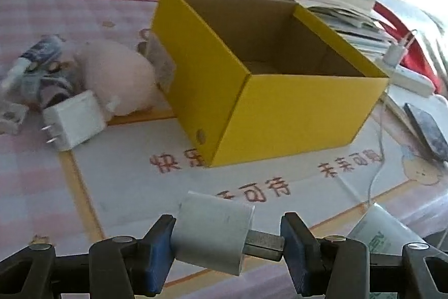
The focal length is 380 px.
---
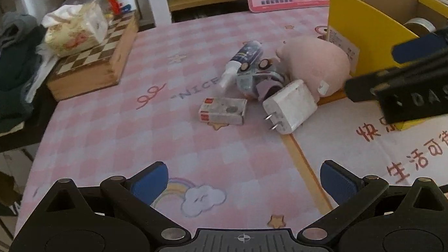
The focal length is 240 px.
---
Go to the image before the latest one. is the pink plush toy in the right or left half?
left
